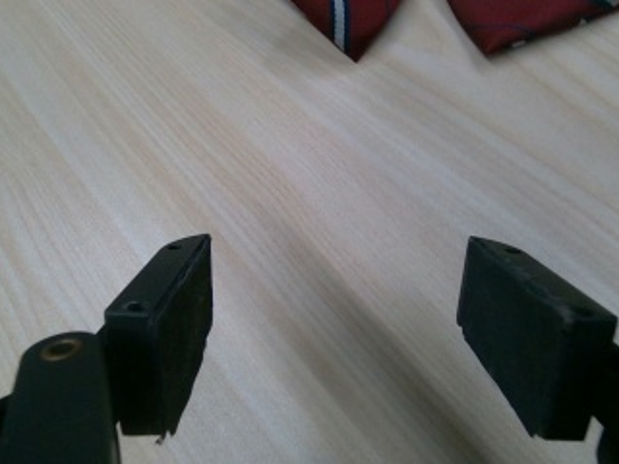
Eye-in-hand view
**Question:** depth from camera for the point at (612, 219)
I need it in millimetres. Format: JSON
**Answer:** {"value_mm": 129}

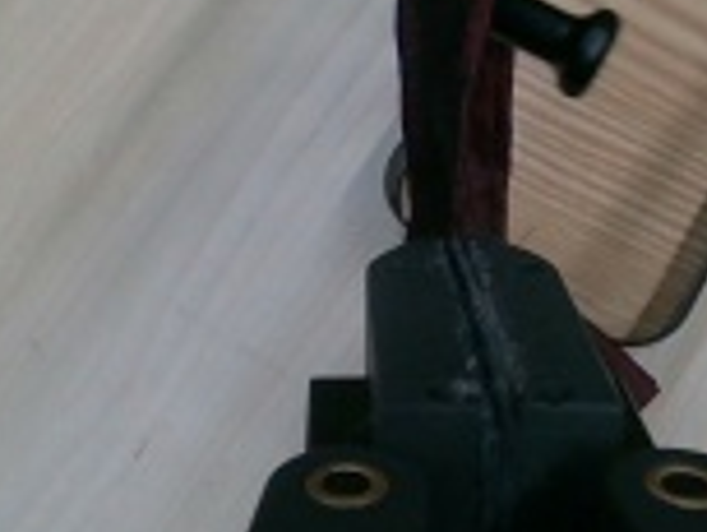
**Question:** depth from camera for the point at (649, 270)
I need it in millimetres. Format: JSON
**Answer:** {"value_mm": 309}

